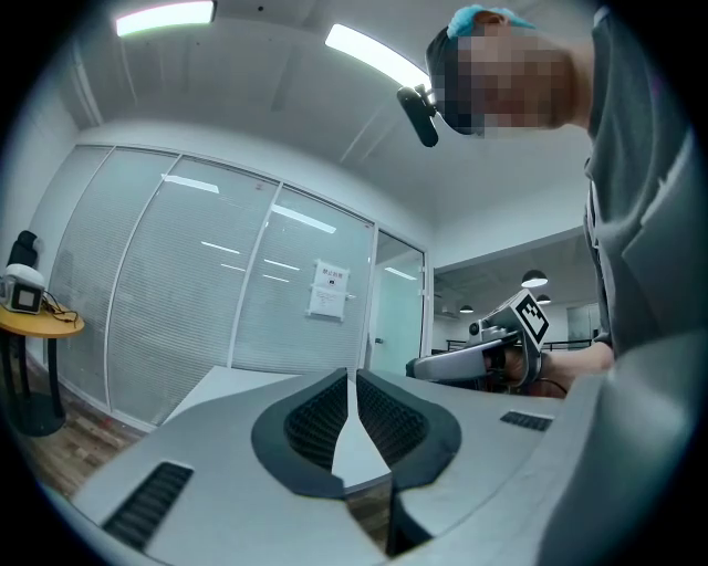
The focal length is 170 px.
### Measured from the camera, is the point at (395, 224) farther than the point at (239, 160)?
A) No
B) Yes
B) Yes

### What distance separates the point at (289, 344) from the camera?
A) 0.42 m
B) 1.21 m
C) 0.71 m
D) 2.06 m
B) 1.21 m

### For the point at (241, 159) and the point at (326, 175), whose distance to the camera is larger?
A) the point at (241, 159)
B) the point at (326, 175)
B) the point at (326, 175)

### Tell me if the point at (409, 136) is beyond 4 m from the camera.
A) No
B) Yes
A) No

### Length of the straight line joining the point at (239, 160) and the point at (326, 175)?
A) 3.42 m
B) 1.41 m
C) 2.19 m
D) 0.90 m
D) 0.90 m

### I'd like the distance from the camera to the point at (345, 139).
A) 1.04 m
B) 0.62 m
C) 0.37 m
D) 1.74 m
D) 1.74 m

